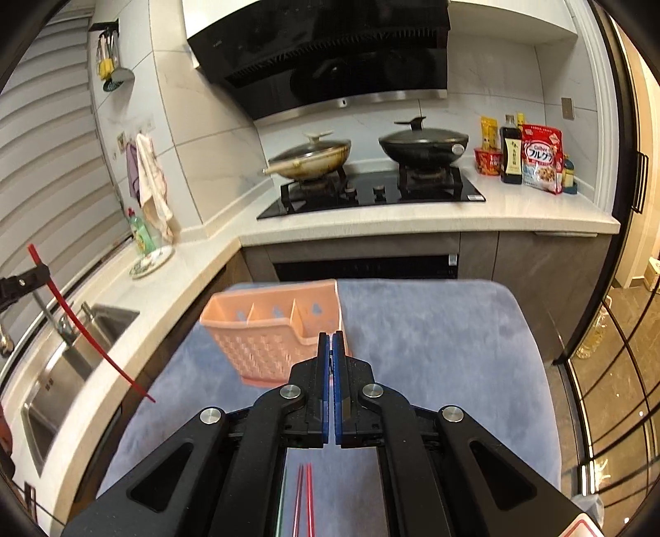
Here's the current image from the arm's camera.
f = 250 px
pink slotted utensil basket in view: yes
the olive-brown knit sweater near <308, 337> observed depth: not found
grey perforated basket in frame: no
